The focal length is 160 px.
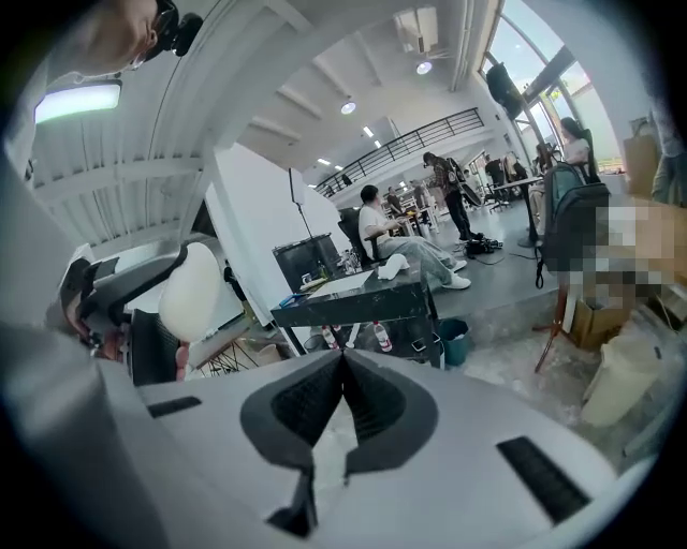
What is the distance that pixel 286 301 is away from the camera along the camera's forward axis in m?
1.089

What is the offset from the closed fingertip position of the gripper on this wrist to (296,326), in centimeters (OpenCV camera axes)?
(-29.8, 31.0, 91.4)

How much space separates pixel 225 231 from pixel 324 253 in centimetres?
162.1

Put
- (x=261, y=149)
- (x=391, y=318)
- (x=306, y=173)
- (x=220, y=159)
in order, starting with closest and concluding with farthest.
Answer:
(x=391, y=318) → (x=220, y=159) → (x=261, y=149) → (x=306, y=173)

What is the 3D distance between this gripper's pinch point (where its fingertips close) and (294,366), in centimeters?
3.3

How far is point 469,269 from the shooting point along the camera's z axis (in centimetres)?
151.2

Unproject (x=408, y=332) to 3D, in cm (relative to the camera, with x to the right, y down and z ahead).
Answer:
(44.7, 41.7, 102.0)

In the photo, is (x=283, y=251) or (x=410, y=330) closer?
(x=410, y=330)

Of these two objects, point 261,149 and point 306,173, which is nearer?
point 261,149

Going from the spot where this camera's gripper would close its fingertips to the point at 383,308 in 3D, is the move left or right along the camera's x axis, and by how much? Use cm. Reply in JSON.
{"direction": "right", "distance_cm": 18.5}

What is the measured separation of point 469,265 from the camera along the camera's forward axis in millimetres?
1602

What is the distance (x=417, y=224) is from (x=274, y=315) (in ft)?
9.805

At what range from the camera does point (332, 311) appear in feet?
2.697

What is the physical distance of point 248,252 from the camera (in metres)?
1.475

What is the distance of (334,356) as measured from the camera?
9.6 cm

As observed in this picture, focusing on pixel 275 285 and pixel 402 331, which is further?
pixel 275 285

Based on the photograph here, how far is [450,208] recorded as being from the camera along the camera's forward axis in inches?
87.83

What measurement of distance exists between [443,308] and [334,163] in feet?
24.559

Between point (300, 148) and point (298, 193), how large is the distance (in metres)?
6.360

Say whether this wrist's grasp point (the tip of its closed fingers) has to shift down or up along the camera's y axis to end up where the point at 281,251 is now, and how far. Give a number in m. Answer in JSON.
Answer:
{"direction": "up", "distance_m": 0.317}

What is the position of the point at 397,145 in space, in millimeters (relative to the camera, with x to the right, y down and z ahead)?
(2102, -4860, 5099)

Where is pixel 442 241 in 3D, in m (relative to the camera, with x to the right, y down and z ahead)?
(2.017, -0.609, 2.939)

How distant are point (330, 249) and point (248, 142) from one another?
5.836 meters

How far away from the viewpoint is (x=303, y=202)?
1.895m

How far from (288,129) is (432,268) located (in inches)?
294.65

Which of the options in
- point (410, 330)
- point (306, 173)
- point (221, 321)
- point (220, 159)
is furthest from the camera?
point (306, 173)

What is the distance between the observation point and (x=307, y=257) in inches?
88.63
